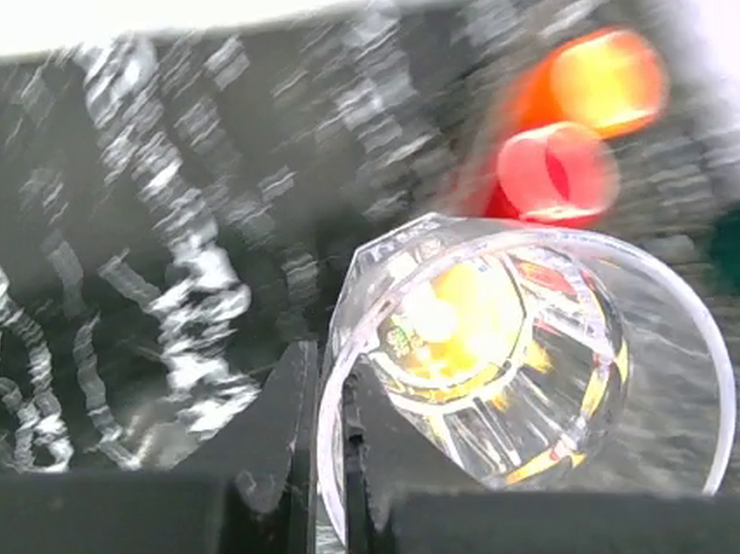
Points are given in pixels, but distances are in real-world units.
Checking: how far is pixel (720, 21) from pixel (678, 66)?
Approximately 0.09 m.
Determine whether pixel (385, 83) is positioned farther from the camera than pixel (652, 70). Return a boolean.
False
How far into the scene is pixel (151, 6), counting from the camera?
Approximately 0.48 m.
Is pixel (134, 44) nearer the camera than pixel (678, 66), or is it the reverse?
Pixel (134, 44).
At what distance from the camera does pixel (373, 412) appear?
Approximately 0.11 m.
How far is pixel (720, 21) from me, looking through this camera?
Approximately 0.76 m.
